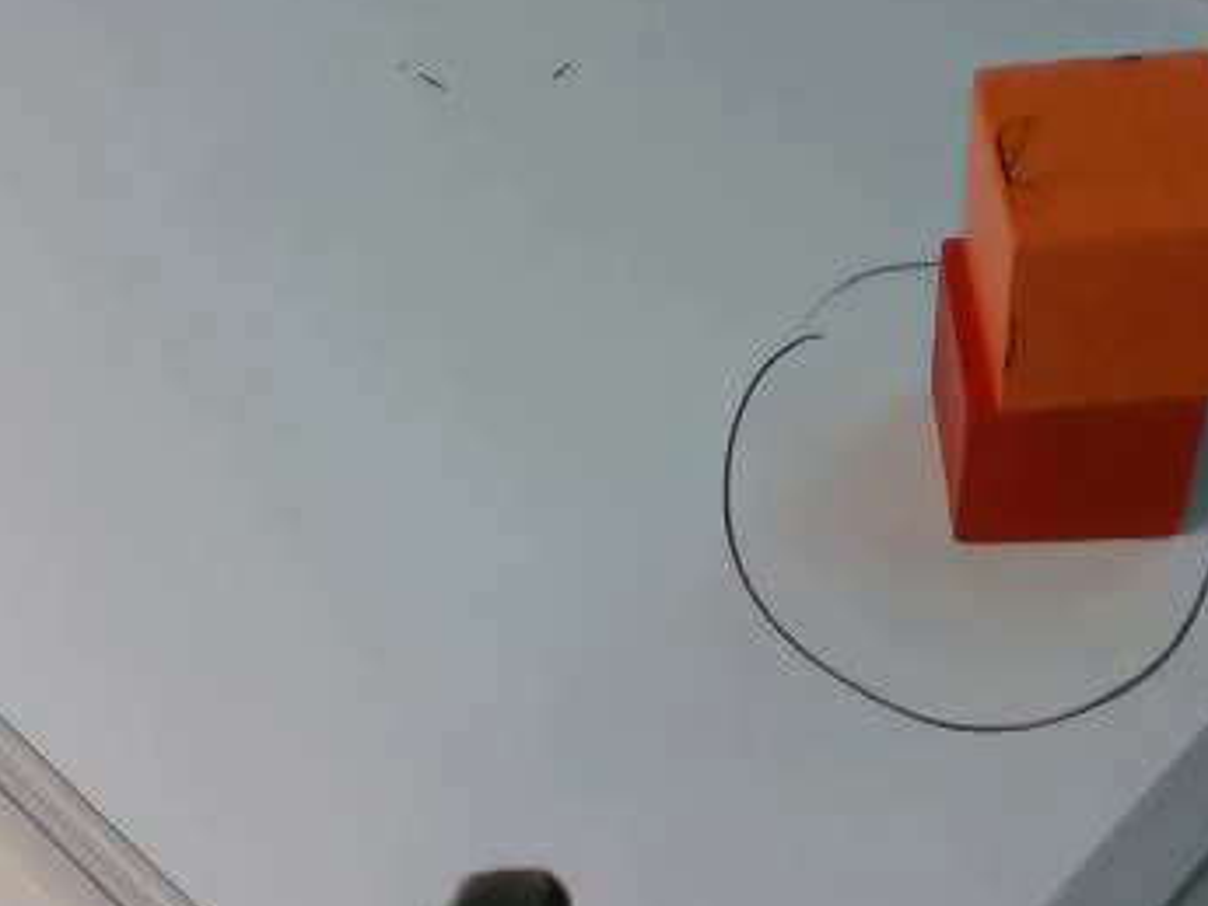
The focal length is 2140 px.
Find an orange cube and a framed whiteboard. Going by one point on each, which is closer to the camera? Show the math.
Orange cube: at (1122, 218), depth ≈ 41.4 cm
Framed whiteboard: at (225, 148), depth ≈ 59.3 cm
Comparison: 41.4 < 59.3
Closer: orange cube
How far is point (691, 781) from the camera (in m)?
0.453
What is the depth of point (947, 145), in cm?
57.8
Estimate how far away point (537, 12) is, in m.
0.624
